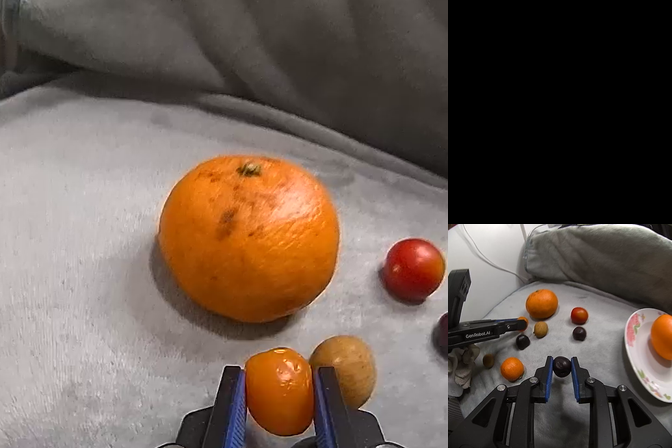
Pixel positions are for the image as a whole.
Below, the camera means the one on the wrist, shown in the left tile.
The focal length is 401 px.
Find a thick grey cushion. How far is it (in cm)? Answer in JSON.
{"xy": [287, 18], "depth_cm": 21.2}
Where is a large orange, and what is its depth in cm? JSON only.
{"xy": [248, 236], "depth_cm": 13.2}
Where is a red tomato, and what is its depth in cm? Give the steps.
Pixel: (413, 270)
Edge pixels: (398, 301), (427, 241)
Apparent size = sqrt((427 - 398)**2 + (301 - 241)**2) = 67 px
Real size ~ 3.4 cm
Distance from the camera = focal length * real size / apparent size = 401 * 3.4 / 67 = 20.3 cm
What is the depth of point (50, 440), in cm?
10.8
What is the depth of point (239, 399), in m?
0.106
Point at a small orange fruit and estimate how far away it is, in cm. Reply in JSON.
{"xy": [278, 391], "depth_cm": 11.4}
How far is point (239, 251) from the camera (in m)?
0.132
